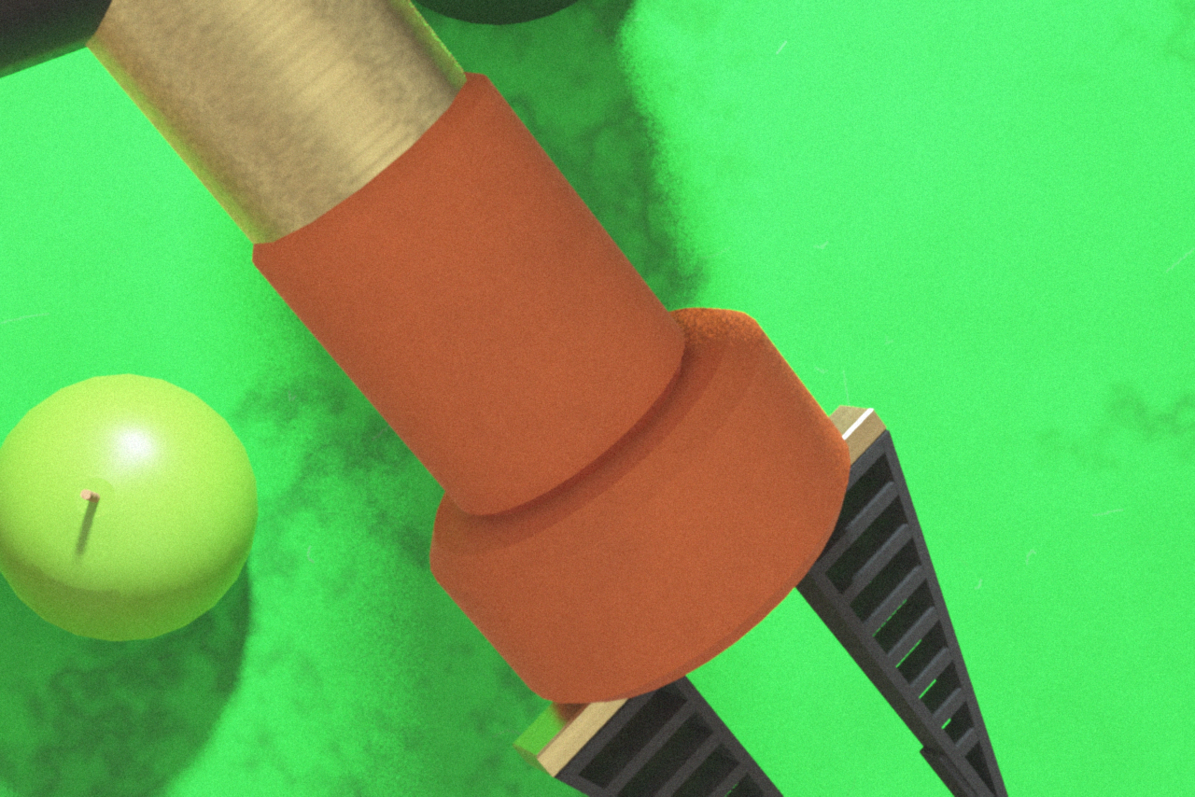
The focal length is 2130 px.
### What's the camera depth reading for the spot at pixel (645, 95)?
24 in, roughly.

### Looking at this photo, what's the depth of the spot at pixel (123, 339)?
Its depth is about 24 in.

### What's the depth of the spot at pixel (217, 422) in this frame?
I'd say 22 in.

### Compute the depth of the spot at pixel (767, 378) in camera coordinates.
It's about 15 in away.

### The spot at pixel (468, 445) to the spot at pixel (645, 95), how far?
They're about 10 in apart.

### Give me the depth of the spot at pixel (982, 755).
Looks like 18 in.

